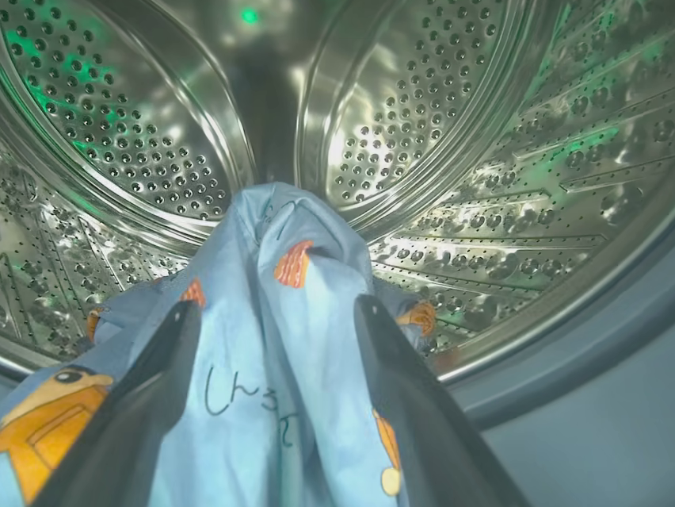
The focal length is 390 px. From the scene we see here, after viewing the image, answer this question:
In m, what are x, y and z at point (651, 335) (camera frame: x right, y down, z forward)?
(0.115, 0.030, 0.156)

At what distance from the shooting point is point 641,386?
0.500 feet

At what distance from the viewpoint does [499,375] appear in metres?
0.20

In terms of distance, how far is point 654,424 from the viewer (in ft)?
0.47

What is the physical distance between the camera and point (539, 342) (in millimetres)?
195

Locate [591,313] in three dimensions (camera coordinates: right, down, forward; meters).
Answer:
(0.109, 0.026, 0.182)

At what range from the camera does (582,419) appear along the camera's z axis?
0.16 metres

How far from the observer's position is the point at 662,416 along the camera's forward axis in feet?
0.47

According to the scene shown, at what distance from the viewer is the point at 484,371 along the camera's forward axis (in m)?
0.21

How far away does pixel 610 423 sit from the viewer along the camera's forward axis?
15.5cm

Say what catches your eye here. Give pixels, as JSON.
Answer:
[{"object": "steel drum", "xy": [114, 136]}]

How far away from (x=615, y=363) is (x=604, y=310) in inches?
0.93
